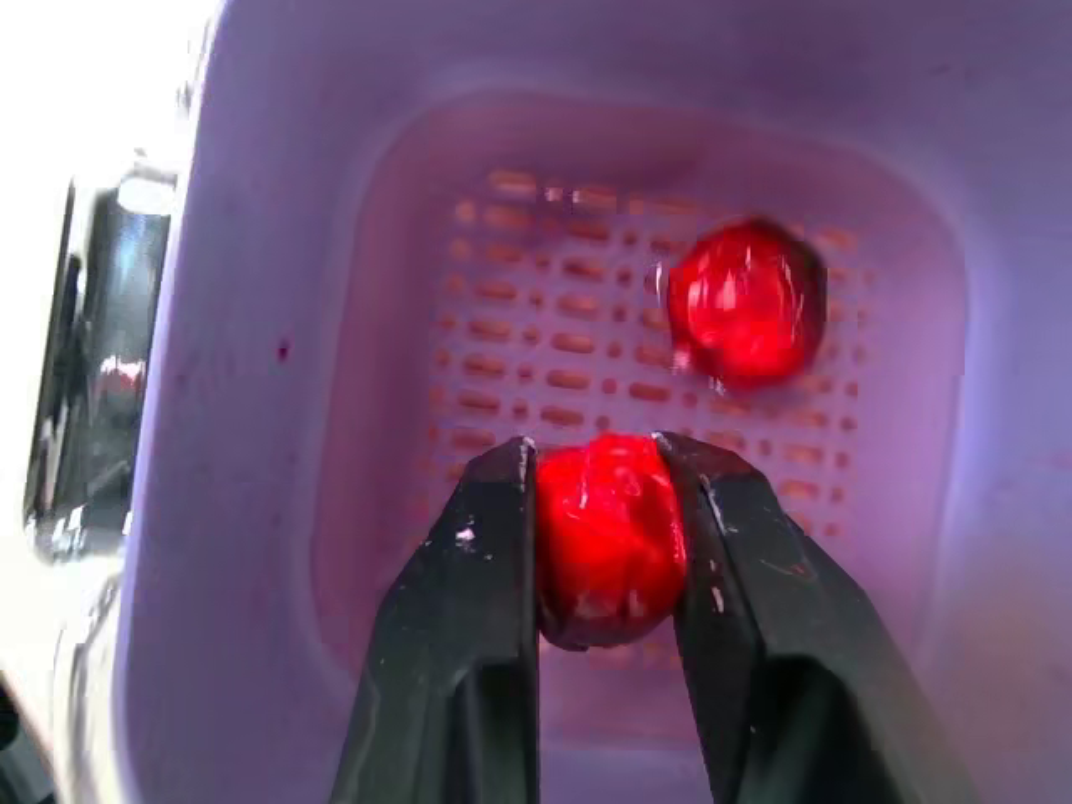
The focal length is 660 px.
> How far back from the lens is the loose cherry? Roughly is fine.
14 centimeters
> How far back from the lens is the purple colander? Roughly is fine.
14 centimeters
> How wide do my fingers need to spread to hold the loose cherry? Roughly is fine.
3 centimeters
